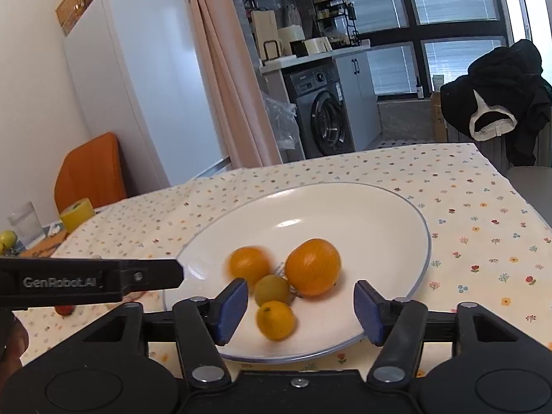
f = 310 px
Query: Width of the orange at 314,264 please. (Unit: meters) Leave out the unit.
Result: 0.039
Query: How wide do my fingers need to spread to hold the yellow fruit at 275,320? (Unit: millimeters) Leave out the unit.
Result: 24
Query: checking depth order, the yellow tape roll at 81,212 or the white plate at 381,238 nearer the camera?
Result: white plate
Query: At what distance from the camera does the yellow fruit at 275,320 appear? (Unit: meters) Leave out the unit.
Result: 0.185
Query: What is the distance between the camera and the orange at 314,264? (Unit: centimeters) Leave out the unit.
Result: 20.3
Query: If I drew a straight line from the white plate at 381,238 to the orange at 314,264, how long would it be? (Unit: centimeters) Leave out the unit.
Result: 7.2
